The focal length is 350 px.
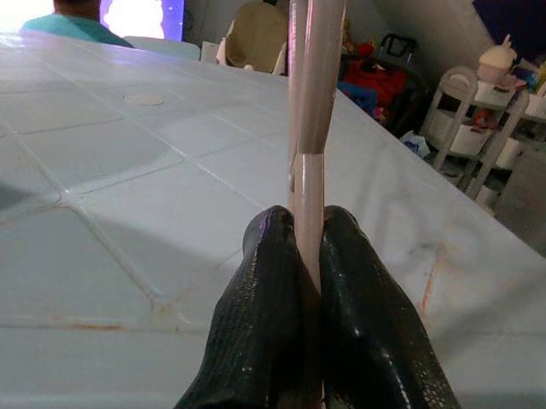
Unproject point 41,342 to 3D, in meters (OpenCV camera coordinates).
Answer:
(-0.094, 0.057, 0.139)

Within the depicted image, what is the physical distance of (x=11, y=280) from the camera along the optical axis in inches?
6.36

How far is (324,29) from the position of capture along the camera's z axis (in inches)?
3.09

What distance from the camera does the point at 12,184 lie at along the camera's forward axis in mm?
228

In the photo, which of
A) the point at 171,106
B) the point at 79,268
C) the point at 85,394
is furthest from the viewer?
the point at 171,106

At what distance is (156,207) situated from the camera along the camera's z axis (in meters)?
0.24

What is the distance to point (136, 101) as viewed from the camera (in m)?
0.43

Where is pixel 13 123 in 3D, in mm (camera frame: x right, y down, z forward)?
(-233, -70, 308)

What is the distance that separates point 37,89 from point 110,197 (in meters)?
0.27

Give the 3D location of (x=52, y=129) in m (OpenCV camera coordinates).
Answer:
(-0.202, -0.066, 0.315)

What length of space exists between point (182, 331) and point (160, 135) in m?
0.24

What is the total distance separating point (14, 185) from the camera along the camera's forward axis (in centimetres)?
22.8

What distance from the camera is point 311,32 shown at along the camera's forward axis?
0.261 feet

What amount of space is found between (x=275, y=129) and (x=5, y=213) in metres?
0.32

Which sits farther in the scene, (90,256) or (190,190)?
(190,190)

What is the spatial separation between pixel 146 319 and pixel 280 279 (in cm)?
11.8

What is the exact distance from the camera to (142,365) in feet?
0.46

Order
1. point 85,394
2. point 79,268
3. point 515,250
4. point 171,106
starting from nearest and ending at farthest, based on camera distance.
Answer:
point 85,394 → point 79,268 → point 515,250 → point 171,106

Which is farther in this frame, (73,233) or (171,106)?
(171,106)

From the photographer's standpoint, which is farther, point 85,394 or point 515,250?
point 515,250

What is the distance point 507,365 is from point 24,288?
25.2cm

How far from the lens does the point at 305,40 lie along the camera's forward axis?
0.08 meters

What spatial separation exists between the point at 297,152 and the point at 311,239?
0.02 metres
